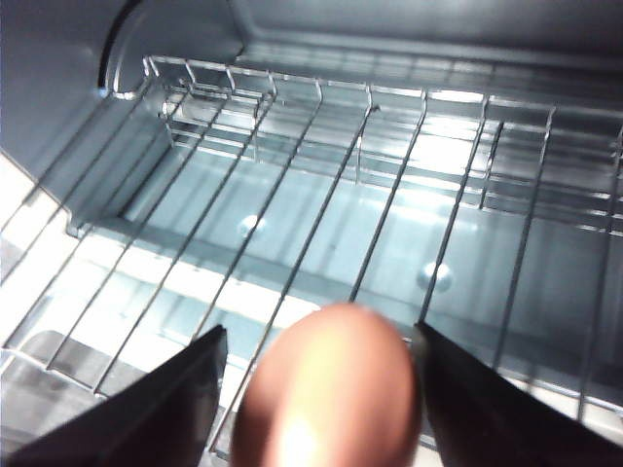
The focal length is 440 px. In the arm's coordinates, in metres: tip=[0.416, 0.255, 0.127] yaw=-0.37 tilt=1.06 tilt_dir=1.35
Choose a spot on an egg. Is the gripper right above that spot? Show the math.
Egg: pixel (329, 401)
Spot straight below the gripper: (322, 337)
Gap right in the image ≈ 0.007 m
Gap up in the image ≈ -0.024 m
Image right, in the arm's axes = (cos(yaw), sin(yaw)) = (cos(-0.37), sin(-0.37)) = (0.932, -0.362)
Image up, in the arm's axes = (-sin(yaw), cos(yaw)) = (0.362, 0.932)
Move = gap right × image right + gap up × image up = 0.007 × (0.932, -0.362) + (-0.024) × (0.362, 0.932) = (-0.002, -0.025) m
New position = tip + move = (0.416, 0.255) + (-0.002, -0.025) = (0.414, 0.230) m
Length of the move = √((-0.002)² + (-0.025)²) = 0.025 m
Lined up (within 0.02 m)? 0.025 ≥ 0.02, so no
